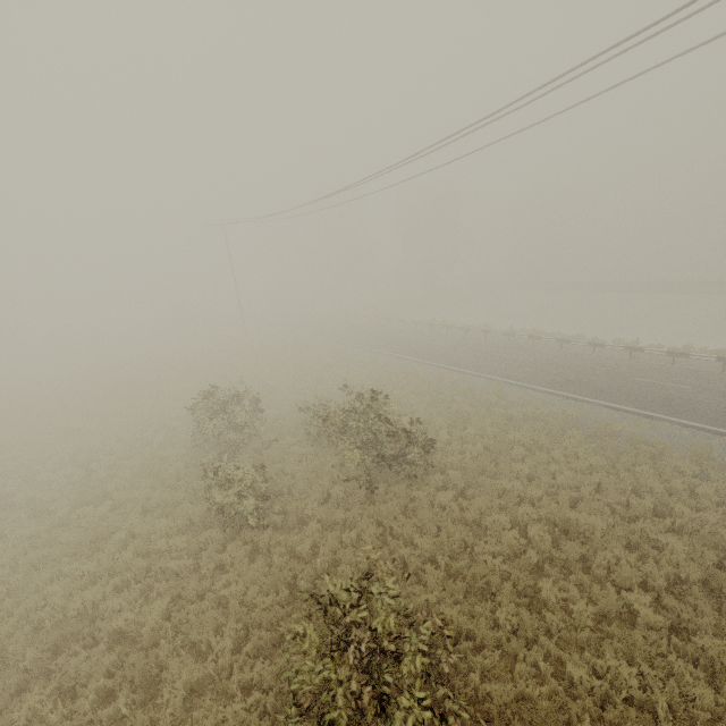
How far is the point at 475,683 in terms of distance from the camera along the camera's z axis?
21.5 feet

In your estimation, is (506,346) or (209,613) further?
(506,346)

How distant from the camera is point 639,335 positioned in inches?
1128

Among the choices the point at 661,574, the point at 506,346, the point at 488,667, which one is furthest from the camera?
the point at 506,346

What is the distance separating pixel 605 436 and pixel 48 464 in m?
23.1

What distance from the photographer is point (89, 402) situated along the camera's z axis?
79.3 ft

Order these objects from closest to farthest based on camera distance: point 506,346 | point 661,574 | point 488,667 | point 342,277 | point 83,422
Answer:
point 488,667 → point 661,574 → point 83,422 → point 506,346 → point 342,277

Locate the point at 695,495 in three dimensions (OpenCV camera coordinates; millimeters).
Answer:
(9767, 3877, 10648)

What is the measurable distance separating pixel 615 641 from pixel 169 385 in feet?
86.9

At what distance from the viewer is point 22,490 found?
1405 cm

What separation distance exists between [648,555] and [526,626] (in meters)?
4.10

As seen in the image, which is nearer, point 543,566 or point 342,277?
point 543,566

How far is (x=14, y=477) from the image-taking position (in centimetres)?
1509

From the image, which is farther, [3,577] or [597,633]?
[3,577]

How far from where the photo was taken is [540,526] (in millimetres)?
9656

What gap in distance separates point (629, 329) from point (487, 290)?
94.5 feet

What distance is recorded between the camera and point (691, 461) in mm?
12000

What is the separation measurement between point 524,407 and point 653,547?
24.3ft

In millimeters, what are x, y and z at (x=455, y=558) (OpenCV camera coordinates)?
(2398, 5075, 9414)

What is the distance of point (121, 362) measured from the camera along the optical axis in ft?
111

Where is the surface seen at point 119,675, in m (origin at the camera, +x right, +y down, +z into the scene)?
(-4.85, 6.23, 7.23)
